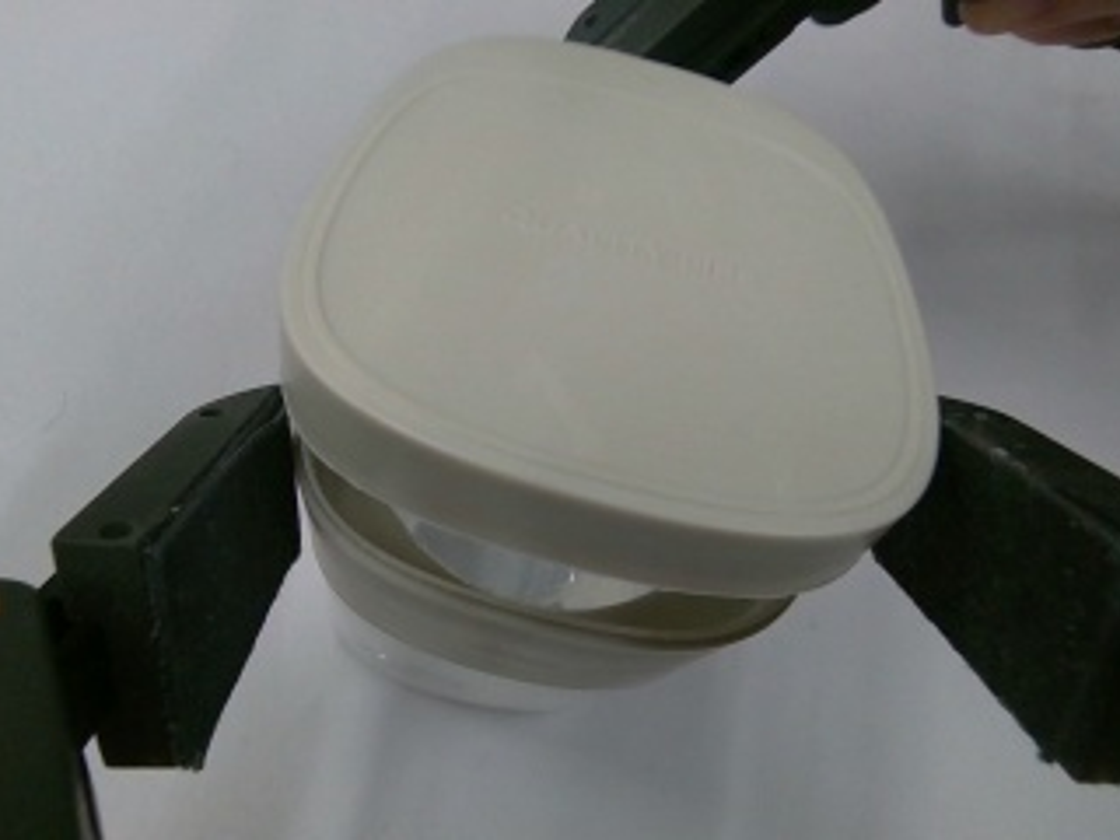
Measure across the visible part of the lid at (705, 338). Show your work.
Physical size ≈ 6.7 cm
Opposite edges: (295, 231), (935, 399)
Size in pixels = √((935 − 295)² + (399 − 231)²) = 662 px
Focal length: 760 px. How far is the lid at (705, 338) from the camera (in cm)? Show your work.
Distance = focal length × physical size ÷ size in pixels = 760 × 6.7 ÷ 662 = 7.7 cm
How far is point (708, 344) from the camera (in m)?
0.077
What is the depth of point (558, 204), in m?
0.085
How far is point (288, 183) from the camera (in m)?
0.237
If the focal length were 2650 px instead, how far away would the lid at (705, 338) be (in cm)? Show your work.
Distance = focal length × physical size ÷ size in pixels = 2650 × 6.7 ÷ 662 = 26.8 cm
